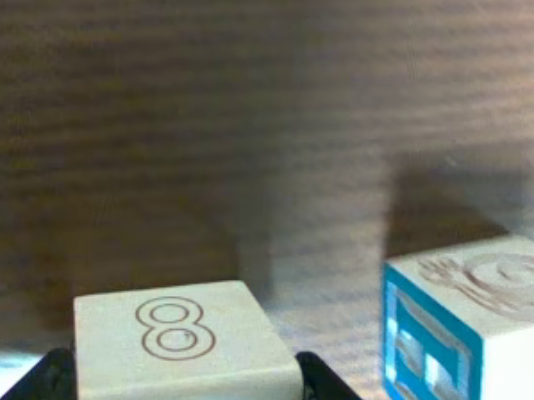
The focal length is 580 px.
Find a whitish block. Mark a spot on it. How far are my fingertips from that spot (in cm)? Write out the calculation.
Where the fingertips would meet: pixel (176, 381), depth ≈ 9.5 cm
Whitish block: pixel (188, 390), depth ≈ 7.7 cm
Ahead = object depth − fingertip depth = 7.7 − 9.5 = -1.8 cm
Right of the fingertips ≈ 0.2 cm
Down from the fingertips ≈ -0.5 cm
Total distance = √(ahead² + right² + down²) = √((-1.8)² + 0.2² + (-0.5)²) = 1.9 cm
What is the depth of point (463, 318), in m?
0.090
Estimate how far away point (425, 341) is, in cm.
10.0
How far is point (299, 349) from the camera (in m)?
0.112
